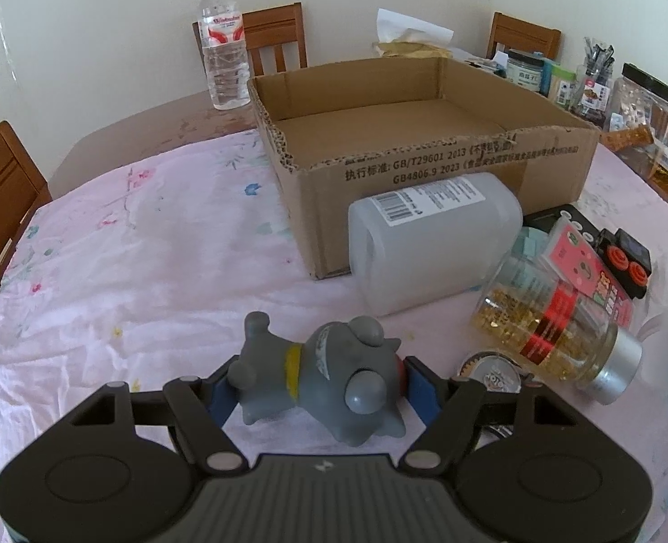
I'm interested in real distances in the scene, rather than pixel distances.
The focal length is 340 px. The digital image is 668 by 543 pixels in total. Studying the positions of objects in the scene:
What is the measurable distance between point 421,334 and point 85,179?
1.482 feet

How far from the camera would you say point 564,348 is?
12.3 centimetres

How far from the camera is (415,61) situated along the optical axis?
35.4cm

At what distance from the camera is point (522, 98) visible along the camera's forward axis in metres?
0.26

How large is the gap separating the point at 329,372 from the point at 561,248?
15.3cm

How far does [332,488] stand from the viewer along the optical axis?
0.167 ft

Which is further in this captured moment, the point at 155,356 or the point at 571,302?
the point at 155,356

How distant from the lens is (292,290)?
0.20 meters

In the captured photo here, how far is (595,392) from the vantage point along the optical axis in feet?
0.39

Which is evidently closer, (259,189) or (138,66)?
(259,189)

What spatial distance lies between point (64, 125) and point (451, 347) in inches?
56.89

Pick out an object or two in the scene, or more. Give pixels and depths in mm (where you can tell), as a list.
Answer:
- silver lid (616, 366)
- open brown cardboard box (417, 168): 165 mm
- barcode label (433, 198): 152 mm
- pink floral cloth (124, 272): 212 mm
- yellow collar (293, 372): 126 mm

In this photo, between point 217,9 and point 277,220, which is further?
point 217,9

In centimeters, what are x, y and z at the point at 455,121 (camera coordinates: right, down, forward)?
(13.8, -17.0, 33.7)

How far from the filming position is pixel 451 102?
1.245 ft

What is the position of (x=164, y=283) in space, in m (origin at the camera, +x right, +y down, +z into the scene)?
(-0.112, 0.007, 0.203)

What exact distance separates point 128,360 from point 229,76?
1.363 feet

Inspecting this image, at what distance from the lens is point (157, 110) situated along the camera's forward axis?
1.661ft
